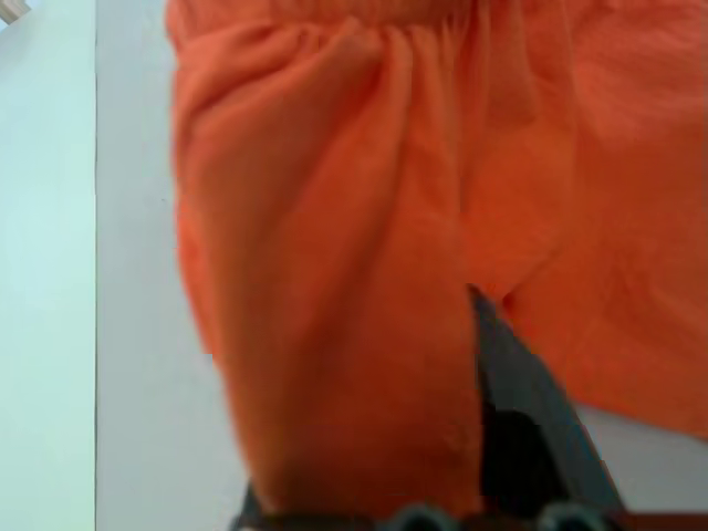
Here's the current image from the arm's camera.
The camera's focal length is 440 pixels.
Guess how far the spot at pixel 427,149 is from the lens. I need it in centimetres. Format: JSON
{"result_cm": 6.8}

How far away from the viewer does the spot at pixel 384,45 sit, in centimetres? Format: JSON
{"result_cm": 7.1}

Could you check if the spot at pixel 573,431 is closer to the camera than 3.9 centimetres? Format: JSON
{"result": false}

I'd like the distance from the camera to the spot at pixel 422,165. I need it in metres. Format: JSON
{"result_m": 0.068}

